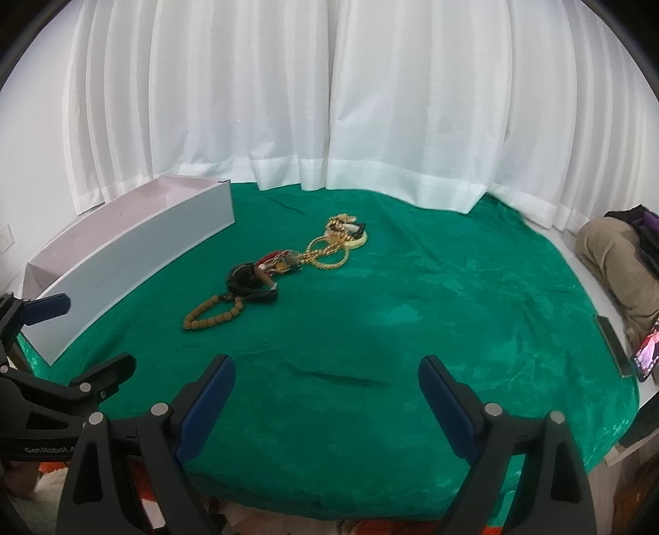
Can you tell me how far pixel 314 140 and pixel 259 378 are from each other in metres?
0.591

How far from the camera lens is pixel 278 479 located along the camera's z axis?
6.29 inches

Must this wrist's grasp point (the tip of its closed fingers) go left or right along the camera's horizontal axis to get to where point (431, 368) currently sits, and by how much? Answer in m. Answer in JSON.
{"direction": "right", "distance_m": 0.042}

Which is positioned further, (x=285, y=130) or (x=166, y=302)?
(x=285, y=130)

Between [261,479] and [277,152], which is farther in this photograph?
[277,152]

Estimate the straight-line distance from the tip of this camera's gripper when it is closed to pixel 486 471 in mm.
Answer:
98

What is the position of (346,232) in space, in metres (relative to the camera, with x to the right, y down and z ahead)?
(0.036, -0.093, 0.449)

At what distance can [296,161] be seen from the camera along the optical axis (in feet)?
2.196

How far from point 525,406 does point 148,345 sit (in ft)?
1.502

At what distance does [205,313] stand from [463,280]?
39.2 centimetres

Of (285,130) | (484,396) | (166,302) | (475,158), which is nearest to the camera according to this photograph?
(484,396)

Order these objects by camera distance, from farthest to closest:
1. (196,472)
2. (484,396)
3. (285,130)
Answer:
(285,130)
(484,396)
(196,472)

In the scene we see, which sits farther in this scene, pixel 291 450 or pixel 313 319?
pixel 313 319

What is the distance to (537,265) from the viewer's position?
0.408 meters

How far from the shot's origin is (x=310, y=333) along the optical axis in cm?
28.8

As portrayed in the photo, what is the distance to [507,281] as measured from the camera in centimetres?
36.8

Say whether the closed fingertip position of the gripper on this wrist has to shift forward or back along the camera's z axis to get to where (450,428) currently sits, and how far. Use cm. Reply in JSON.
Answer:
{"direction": "back", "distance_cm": 5.8}

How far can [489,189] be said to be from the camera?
636 millimetres

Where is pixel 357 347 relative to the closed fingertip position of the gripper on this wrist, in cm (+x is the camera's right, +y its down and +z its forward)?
(3.3, 3.4, 14.3)

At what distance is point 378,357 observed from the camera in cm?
26.1

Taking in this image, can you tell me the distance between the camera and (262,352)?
26.3 cm

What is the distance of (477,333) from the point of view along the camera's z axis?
0.926ft

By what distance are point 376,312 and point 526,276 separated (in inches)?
13.11

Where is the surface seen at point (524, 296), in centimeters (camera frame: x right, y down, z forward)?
(33.8, 2.1, 33.5)

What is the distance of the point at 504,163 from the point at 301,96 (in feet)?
2.044

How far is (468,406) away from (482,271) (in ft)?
1.314

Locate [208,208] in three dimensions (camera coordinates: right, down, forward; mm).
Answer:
(-230, -147, 438)
